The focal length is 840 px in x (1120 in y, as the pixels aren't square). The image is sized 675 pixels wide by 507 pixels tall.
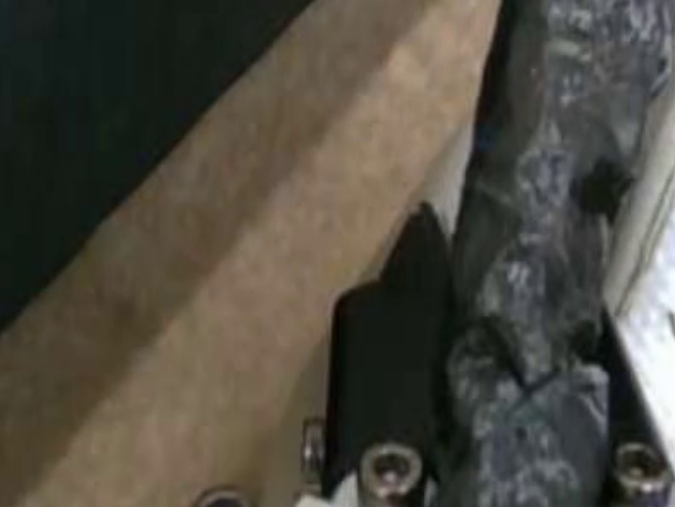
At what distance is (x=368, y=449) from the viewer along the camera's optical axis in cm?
10.2

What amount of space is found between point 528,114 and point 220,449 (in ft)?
1.000

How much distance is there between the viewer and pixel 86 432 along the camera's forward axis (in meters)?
0.377

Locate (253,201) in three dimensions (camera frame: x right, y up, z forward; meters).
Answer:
(-0.044, 0.020, 0.449)

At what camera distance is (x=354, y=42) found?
1.685 ft

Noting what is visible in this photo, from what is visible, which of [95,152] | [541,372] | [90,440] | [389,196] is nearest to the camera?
[541,372]

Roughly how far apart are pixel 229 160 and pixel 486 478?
1.227 feet

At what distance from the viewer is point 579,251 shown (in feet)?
0.331

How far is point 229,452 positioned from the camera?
388 millimetres

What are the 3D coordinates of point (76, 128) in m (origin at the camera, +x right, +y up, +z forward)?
(-0.059, 0.021, 0.193)

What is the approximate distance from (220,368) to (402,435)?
1.004 feet

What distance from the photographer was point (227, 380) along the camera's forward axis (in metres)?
0.401

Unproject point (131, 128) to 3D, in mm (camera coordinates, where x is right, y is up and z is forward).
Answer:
(-51, 24, 215)

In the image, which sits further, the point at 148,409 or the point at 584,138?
the point at 148,409

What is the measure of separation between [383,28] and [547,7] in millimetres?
427

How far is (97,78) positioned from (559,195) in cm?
12.1

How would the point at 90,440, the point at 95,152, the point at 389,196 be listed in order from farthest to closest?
the point at 389,196, the point at 90,440, the point at 95,152

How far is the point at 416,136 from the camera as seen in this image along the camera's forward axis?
499 mm

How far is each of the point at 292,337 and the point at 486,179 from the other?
0.318 m

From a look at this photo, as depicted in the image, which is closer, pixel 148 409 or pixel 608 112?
pixel 608 112

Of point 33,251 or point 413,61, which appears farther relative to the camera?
point 413,61

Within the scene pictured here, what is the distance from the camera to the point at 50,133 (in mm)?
185

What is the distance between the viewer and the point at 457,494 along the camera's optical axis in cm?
9.2
